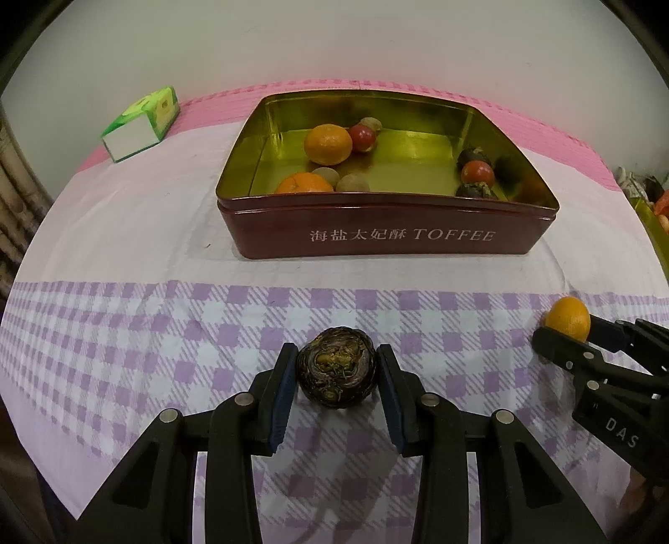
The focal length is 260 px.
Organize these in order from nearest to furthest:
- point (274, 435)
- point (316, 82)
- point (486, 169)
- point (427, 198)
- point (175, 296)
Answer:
point (274, 435), point (427, 198), point (175, 296), point (486, 169), point (316, 82)

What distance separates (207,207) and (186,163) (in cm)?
10.0

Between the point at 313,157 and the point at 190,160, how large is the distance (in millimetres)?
152

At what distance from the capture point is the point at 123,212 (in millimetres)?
195

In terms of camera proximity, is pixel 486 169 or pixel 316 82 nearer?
pixel 486 169

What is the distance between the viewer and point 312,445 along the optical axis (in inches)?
4.29

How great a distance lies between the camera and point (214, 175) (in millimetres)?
211

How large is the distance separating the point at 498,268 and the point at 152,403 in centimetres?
24.3

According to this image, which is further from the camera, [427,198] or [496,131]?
[496,131]

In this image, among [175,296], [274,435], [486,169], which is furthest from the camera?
[486,169]

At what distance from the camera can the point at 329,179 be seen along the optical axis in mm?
170

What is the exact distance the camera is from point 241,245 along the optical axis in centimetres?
15.3

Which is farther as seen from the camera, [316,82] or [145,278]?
[316,82]

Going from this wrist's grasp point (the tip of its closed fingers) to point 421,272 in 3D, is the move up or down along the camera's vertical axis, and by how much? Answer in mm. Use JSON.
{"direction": "up", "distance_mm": 42}

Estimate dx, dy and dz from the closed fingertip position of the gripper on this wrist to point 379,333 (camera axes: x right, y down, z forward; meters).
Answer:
(0.024, -0.008, 0.008)

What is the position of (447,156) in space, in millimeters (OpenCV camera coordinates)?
(116, -134, 229)

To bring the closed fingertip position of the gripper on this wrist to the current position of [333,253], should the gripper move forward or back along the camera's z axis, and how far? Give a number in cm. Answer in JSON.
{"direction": "forward", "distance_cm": 3.1}

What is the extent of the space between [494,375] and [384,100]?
267mm

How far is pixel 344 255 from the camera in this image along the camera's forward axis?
0.537 ft

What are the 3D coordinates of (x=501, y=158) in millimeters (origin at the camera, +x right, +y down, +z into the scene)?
(160, -122, 191)

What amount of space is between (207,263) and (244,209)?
0.059 metres

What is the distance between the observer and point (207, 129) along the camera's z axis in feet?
0.883

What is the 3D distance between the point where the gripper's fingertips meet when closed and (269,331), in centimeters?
3.9

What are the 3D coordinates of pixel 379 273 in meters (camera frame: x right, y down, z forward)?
(0.026, -0.006, 0.158)

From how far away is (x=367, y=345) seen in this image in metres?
0.110

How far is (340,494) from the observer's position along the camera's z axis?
0.313 ft

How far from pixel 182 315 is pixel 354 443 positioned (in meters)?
0.125
